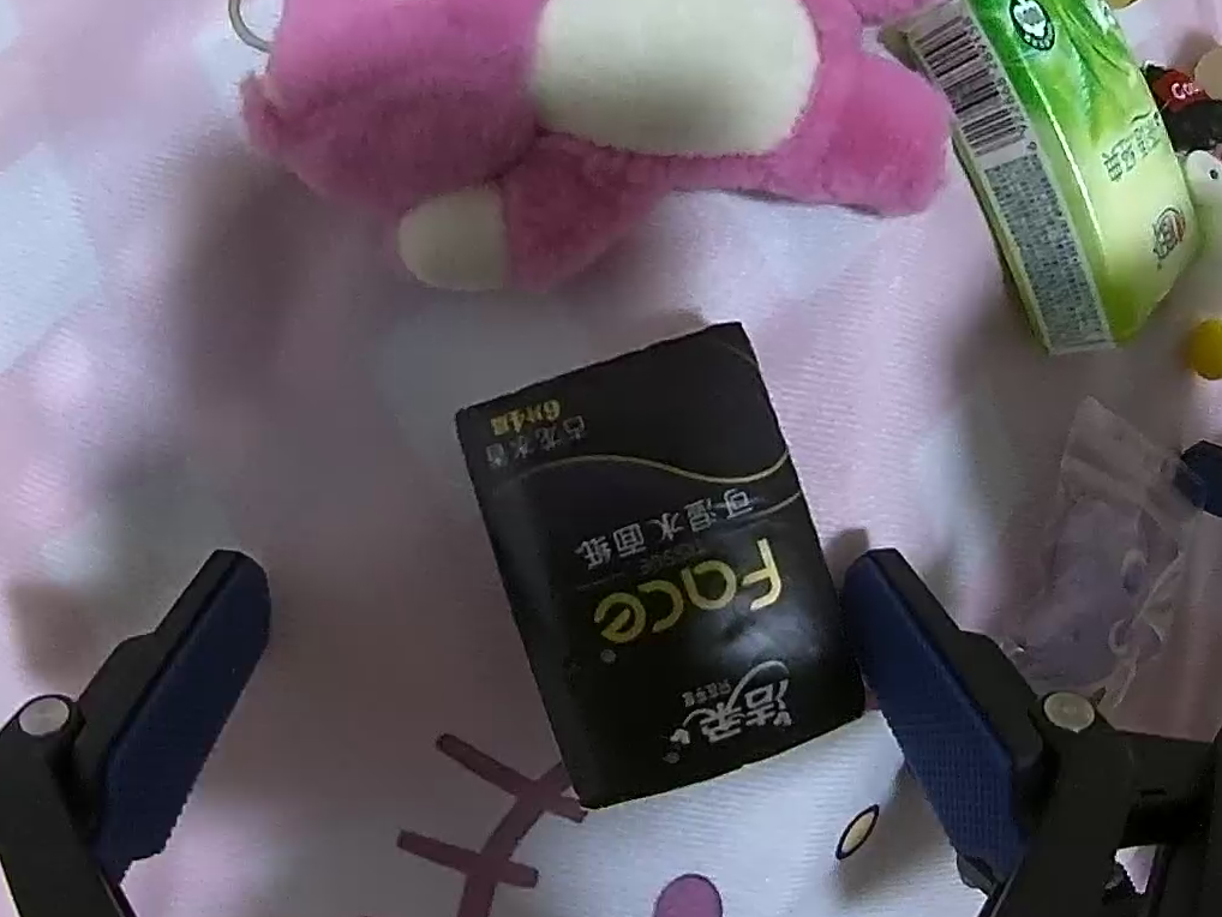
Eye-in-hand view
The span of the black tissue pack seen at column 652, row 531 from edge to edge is 4.4 centimetres.
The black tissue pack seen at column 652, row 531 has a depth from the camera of 9.9 centimetres.
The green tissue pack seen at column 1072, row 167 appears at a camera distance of 10.8 centimetres.
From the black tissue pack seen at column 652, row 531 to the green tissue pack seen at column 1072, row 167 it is 10.0 centimetres.
